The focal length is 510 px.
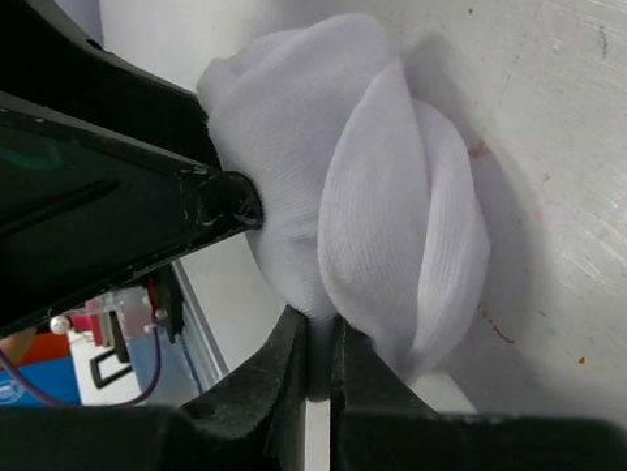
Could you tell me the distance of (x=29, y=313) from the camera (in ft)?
0.43

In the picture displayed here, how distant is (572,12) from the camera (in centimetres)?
8.8

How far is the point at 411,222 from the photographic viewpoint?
0.358 feet

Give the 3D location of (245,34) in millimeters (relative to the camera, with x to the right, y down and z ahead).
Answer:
(-29, -85, 222)

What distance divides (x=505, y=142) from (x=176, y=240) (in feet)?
0.27

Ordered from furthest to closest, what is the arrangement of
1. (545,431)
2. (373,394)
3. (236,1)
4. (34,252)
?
(236,1) → (34,252) → (373,394) → (545,431)

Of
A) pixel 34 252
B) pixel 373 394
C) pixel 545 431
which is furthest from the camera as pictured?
pixel 34 252

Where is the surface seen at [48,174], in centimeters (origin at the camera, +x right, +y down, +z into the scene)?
(-6.2, -1.4, 12.5)

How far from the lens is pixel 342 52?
0.12 metres

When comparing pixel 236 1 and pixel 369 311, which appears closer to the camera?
pixel 369 311

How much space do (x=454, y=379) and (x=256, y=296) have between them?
15.4cm

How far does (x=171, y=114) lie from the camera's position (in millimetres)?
185

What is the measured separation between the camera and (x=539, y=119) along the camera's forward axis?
0.10 meters

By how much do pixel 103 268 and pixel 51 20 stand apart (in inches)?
3.97

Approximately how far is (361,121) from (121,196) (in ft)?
0.20

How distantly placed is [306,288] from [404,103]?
0.163 feet

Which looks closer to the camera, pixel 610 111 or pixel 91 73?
pixel 610 111

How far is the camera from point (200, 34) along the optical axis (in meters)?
0.28

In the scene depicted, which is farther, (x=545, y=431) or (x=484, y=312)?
(x=484, y=312)

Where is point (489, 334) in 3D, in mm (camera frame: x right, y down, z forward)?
(43, 24, 121)

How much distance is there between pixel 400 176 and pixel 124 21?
0.44 metres

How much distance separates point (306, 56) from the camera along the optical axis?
120mm

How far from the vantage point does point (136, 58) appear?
45.1cm
